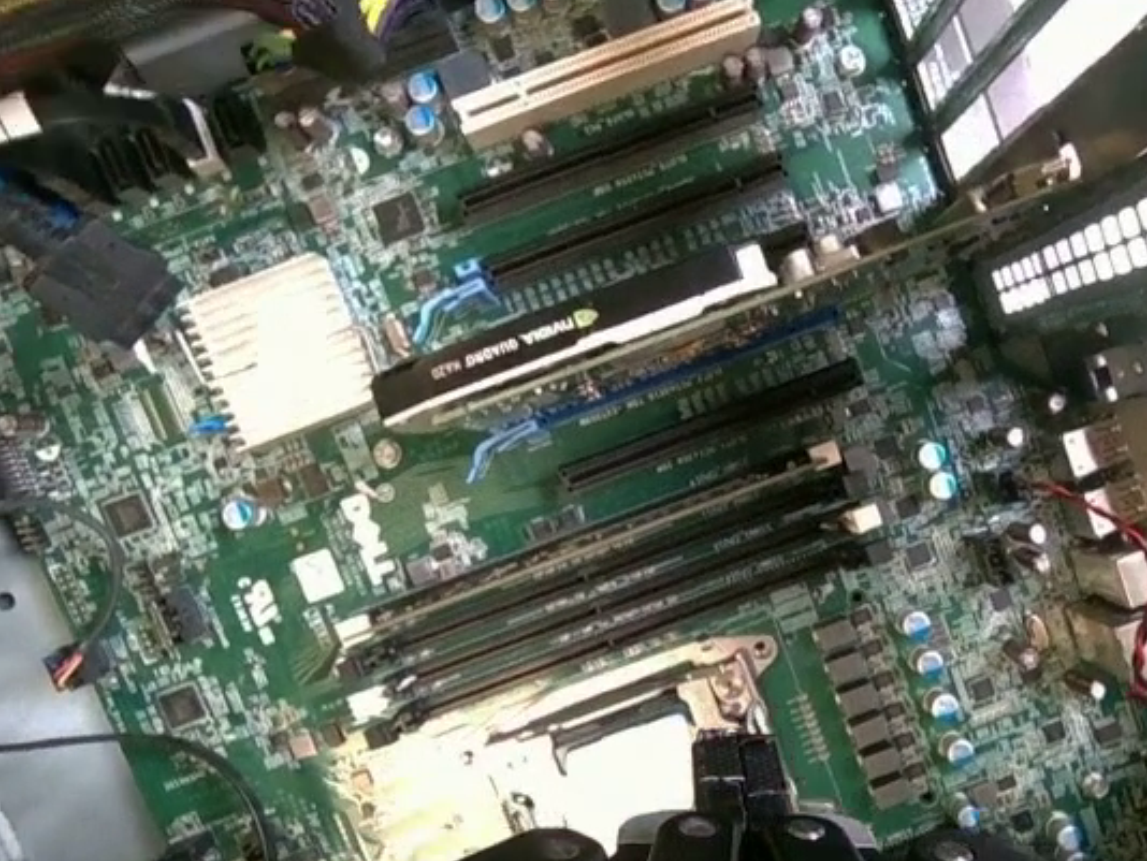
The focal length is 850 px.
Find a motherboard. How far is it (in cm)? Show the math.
Position in the image: (533, 458)
Opposite edges: (62, 498), (1073, 419)
Size in pixels = sqrt((1073 - 62)^2 + (498 - 419)^2) = 1014 px
True size: about 29.5 cm
Depth = focal length * true size / size in pixels = 850 * 29.5 / 1014 = 24.7 cm
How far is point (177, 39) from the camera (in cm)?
22.5
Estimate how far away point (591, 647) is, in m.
0.247
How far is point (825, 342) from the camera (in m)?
0.245
